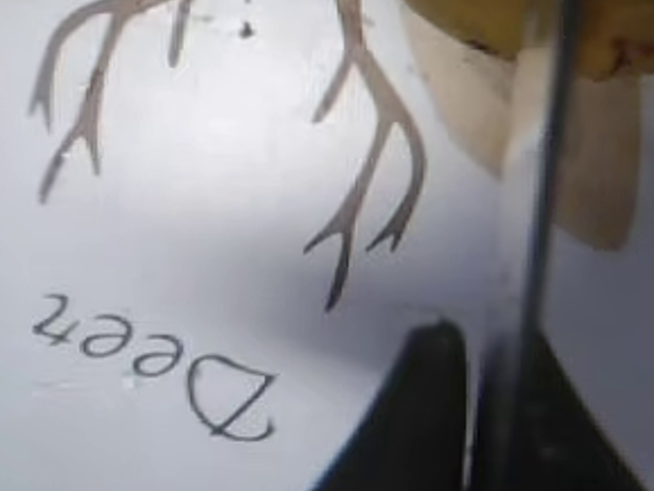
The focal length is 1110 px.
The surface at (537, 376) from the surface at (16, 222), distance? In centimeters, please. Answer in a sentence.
The estimated distance from the surface at (16, 222) to the surface at (537, 376) is 12.5 centimeters.
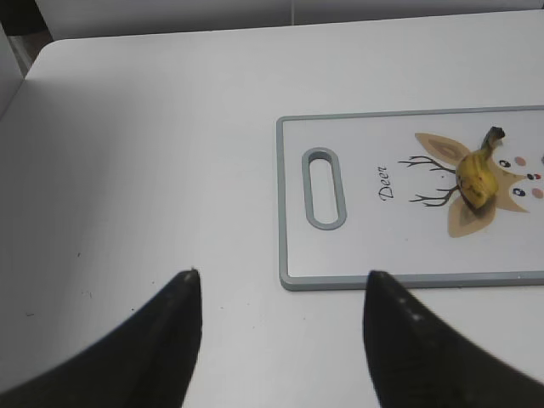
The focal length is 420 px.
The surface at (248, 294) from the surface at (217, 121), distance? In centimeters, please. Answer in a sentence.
The estimated distance from the surface at (217, 121) to the surface at (248, 294) is 24.0 centimeters.
